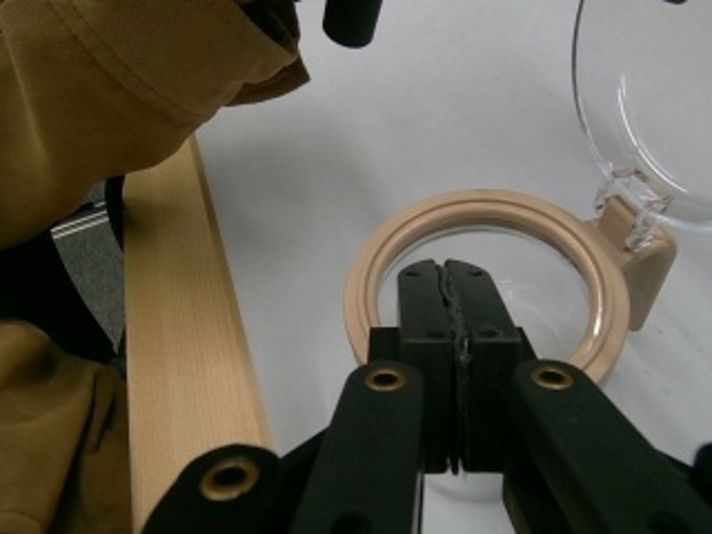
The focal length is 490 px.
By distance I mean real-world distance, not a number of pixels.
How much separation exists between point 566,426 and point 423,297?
0.04 meters

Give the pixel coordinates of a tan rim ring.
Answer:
(608, 301)

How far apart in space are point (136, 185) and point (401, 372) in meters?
0.33

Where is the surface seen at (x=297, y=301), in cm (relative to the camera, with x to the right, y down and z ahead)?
(-3.0, 1.8, 25.7)

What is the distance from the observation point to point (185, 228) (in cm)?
32.0

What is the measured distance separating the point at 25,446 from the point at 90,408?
42 millimetres

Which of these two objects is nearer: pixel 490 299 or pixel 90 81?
pixel 490 299

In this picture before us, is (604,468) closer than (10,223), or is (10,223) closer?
(604,468)

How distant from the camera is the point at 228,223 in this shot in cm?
30.0

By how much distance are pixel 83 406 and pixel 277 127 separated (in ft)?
0.68

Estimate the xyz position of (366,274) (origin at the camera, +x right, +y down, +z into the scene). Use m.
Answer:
(0.003, 0.002, 0.135)

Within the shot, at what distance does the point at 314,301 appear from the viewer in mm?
256

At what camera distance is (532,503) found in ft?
0.20

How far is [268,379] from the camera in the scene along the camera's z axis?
9.21 inches

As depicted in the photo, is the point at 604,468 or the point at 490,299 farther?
the point at 490,299

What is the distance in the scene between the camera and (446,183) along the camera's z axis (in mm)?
288

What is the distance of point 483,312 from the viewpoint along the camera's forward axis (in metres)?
0.08

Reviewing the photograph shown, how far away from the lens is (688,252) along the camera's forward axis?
0.23 meters
